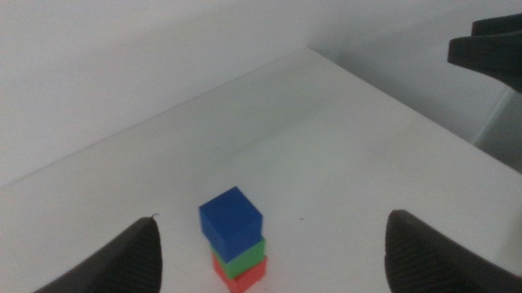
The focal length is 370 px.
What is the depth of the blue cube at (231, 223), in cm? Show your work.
Actual size ≈ 6.9 cm
Endpoints: (215, 198), (248, 247)
Size in pixels = √((248 − 215)² + (247 − 198)²) = 59 px
Depth = focal length × actual size / size in pixels = 370 × 6.9 / 59 = 43.3 cm
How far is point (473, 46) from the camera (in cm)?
29.8
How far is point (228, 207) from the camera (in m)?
0.404
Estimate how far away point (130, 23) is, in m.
0.588
